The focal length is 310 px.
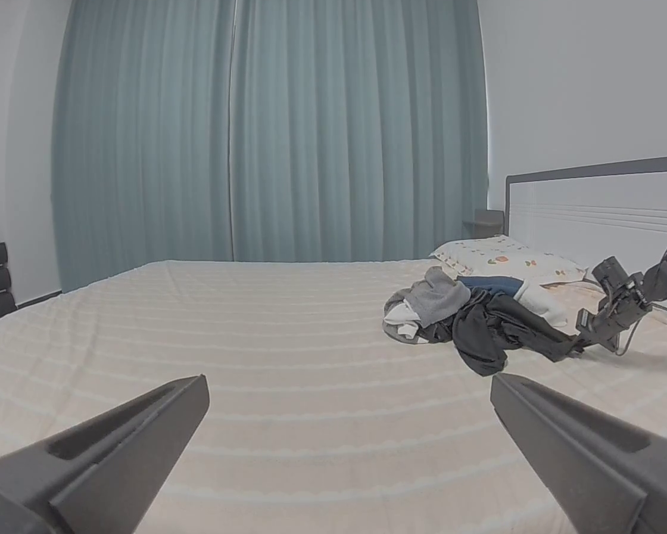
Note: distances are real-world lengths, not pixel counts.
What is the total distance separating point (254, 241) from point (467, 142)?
1546mm

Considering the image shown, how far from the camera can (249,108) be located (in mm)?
1805

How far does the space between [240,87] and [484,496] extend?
7.227 feet

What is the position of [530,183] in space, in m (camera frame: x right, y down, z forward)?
(0.962, -0.386, 1.299)

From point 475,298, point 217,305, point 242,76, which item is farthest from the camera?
point 242,76

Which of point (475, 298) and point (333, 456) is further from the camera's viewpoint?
point (475, 298)

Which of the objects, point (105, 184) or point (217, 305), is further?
point (105, 184)

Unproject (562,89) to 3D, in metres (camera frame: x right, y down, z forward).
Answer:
(0.977, -0.730, 0.978)

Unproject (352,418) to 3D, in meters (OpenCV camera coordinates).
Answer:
(0.028, 0.238, 0.465)

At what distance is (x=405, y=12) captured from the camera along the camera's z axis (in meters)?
1.61

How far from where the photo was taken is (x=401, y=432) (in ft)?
1.40

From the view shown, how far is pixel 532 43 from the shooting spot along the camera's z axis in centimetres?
109.7

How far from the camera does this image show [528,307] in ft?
2.38

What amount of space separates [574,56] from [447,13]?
117.7cm

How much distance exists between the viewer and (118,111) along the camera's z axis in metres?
1.83

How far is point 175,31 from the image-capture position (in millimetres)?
1685

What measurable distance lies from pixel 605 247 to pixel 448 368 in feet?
2.63

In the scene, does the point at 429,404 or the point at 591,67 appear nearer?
the point at 429,404

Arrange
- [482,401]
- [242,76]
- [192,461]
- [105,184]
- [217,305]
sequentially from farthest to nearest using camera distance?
[105,184]
[242,76]
[217,305]
[482,401]
[192,461]

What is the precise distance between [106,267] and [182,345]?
2.00m

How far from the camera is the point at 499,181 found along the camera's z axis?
167.5 cm

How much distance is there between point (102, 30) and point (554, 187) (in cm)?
326.6

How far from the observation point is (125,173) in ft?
6.34
